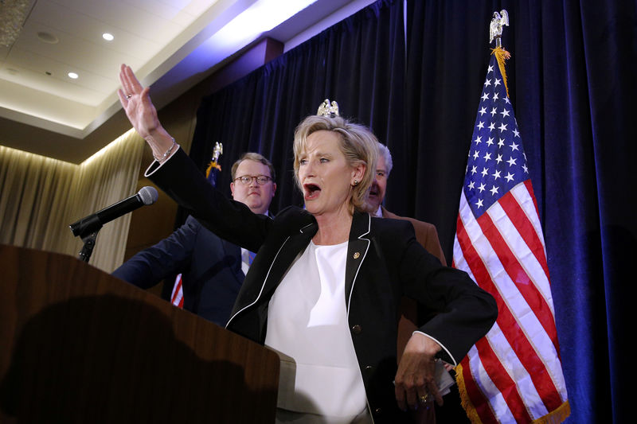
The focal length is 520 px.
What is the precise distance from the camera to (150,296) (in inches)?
31.3

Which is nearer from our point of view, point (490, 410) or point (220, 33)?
point (490, 410)

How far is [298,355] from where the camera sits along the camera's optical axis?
4.40 feet

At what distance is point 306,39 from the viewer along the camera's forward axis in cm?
559

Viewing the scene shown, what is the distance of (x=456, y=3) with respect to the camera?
3.67m

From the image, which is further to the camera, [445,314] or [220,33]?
[220,33]

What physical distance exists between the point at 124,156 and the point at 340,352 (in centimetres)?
832

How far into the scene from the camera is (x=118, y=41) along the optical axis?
22.7ft

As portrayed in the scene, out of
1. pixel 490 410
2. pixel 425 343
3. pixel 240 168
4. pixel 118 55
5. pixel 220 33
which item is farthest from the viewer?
pixel 118 55

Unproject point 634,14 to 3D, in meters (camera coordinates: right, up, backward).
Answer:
(1.59, 0.99, -2.61)

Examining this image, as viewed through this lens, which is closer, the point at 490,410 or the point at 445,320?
the point at 445,320

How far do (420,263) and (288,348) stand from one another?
1.38 feet

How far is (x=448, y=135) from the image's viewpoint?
3340 millimetres

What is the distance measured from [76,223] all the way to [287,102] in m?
4.12

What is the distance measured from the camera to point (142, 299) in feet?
2.59

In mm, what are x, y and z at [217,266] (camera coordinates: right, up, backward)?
(-486, -261, -2508)

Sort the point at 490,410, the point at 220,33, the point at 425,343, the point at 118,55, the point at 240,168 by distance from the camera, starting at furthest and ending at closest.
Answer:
the point at 118,55, the point at 220,33, the point at 240,168, the point at 490,410, the point at 425,343

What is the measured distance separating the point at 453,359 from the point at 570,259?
165cm

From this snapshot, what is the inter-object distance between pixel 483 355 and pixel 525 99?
1.50 m

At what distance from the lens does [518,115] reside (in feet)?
9.87

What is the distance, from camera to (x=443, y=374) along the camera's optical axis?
126 centimetres

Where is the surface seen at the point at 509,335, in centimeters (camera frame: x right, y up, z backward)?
(89, -57, -241)

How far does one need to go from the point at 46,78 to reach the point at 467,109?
297 inches
